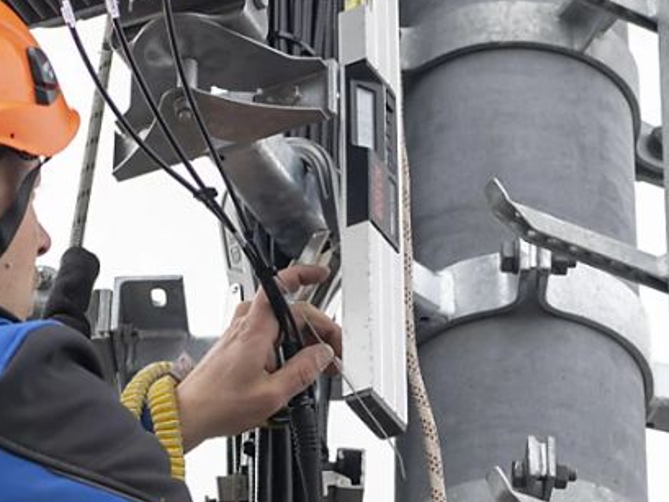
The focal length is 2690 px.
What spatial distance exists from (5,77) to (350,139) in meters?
0.87

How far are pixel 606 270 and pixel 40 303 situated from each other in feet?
3.36

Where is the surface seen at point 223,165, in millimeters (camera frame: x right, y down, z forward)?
(-169, -130, 4099)

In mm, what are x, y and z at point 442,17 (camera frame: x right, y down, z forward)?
(190, -413, 4735)

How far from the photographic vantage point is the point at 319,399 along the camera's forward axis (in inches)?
171

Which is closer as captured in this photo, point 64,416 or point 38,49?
point 64,416

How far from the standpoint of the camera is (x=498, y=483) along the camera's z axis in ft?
12.7

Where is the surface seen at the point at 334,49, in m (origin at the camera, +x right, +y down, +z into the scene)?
(0.00, -0.35, 4.65)

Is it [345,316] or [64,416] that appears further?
[345,316]

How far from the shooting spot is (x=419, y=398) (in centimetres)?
401

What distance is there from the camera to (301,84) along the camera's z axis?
162 inches

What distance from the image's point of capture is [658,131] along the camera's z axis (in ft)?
16.6

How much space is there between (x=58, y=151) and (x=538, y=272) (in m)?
1.21

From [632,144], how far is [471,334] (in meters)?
0.57

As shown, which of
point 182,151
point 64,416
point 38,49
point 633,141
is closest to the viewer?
point 64,416

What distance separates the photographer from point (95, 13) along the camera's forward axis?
4249mm

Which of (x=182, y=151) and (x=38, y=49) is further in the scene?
(x=182, y=151)

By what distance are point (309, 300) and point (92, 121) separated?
67 cm

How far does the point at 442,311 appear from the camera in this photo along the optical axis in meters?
4.36

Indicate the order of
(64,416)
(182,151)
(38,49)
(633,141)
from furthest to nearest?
(633,141) → (182,151) → (38,49) → (64,416)

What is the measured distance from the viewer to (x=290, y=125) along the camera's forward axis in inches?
160

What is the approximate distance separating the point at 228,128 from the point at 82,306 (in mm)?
348

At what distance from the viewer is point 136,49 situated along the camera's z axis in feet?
13.5
